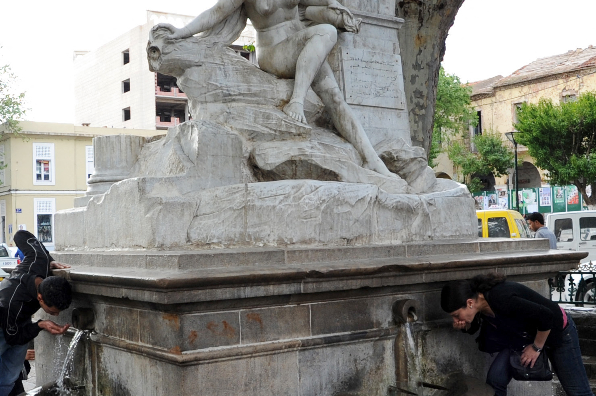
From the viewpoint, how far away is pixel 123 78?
48.0 m

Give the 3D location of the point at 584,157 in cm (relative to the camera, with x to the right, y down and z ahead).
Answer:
(1347, -188, 3457)

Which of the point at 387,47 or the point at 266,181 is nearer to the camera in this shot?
the point at 266,181

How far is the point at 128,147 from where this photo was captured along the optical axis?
16.0 feet

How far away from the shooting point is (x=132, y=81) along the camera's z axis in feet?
154

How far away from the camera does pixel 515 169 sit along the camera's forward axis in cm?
3597

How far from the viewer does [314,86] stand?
503cm

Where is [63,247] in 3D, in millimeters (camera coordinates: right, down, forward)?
(-1639, 342, 4943)

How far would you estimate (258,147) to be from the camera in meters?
4.46

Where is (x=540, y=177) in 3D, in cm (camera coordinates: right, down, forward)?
(1417, -118, 4278)

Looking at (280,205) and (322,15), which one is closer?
(280,205)

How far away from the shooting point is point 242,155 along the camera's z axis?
4.39m

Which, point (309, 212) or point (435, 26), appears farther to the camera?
point (435, 26)

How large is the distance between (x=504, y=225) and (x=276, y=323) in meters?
10.7

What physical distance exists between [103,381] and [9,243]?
124 ft

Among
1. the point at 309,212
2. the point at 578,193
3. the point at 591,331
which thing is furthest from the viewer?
the point at 578,193

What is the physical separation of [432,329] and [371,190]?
892mm

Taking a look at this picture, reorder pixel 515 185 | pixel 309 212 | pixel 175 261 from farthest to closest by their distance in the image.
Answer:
pixel 515 185 → pixel 309 212 → pixel 175 261

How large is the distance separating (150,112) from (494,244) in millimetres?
42644

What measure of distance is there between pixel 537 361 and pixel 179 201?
215 cm

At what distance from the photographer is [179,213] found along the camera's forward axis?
386 centimetres

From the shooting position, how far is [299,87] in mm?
4833

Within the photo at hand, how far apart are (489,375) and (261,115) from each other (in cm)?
208
